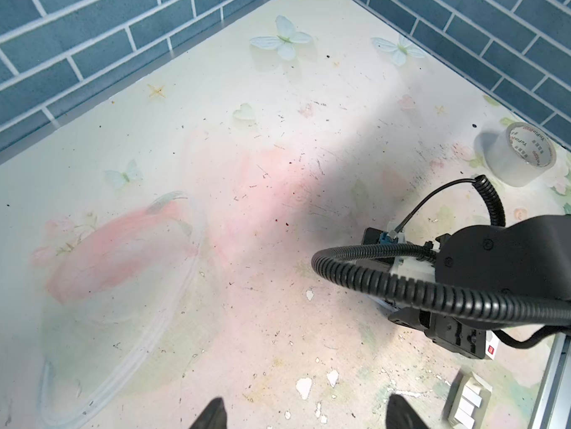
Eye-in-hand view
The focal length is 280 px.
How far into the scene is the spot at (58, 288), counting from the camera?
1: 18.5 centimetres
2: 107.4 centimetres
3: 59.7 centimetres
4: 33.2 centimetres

4

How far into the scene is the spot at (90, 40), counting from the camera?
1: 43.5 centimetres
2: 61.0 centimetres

1

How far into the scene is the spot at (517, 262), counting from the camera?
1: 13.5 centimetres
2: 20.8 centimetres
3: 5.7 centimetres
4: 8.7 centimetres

1

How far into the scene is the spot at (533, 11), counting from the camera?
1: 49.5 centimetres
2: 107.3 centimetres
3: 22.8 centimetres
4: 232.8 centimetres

1

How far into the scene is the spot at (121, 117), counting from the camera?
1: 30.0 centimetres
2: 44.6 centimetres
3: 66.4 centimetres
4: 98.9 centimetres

2

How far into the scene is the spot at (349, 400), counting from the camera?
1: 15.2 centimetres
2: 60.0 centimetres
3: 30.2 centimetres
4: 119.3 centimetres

3

